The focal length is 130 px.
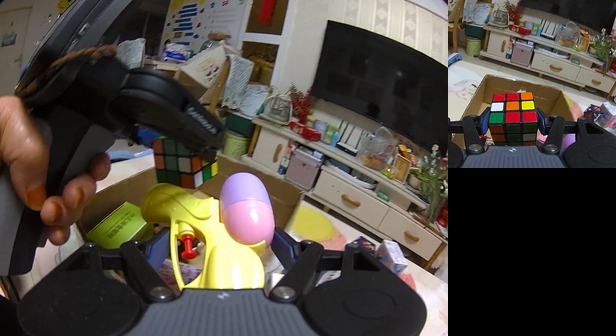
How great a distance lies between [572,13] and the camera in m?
1.218

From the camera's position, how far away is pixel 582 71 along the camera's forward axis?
4.135 ft

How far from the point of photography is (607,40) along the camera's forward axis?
126.2cm

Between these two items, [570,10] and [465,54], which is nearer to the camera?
[570,10]

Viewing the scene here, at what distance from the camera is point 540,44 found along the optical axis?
4.202 feet

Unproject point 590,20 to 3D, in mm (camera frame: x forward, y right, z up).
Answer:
(1220, 675, 686)

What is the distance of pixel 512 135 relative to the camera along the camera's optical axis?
0.388 feet

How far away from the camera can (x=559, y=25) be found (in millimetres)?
1219

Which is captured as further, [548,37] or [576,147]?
[548,37]

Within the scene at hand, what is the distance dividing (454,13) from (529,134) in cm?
141.3

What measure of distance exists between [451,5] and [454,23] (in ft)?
0.679

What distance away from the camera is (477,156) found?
0.053m

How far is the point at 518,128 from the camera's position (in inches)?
4.45

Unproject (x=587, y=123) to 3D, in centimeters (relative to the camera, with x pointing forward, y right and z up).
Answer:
(8.7, 4.2, -2.9)

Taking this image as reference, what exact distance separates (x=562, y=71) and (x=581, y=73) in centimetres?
19.9

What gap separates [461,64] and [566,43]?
103.5cm

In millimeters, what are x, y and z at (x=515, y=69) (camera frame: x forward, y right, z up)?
(1381, -174, 153)

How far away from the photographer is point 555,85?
1345 millimetres

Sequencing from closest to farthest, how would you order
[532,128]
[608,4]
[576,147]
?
[576,147] → [532,128] → [608,4]

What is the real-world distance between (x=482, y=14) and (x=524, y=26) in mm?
529

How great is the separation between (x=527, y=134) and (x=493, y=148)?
0.062 meters

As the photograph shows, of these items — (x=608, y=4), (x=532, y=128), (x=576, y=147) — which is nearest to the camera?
(x=576, y=147)

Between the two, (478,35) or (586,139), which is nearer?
(586,139)
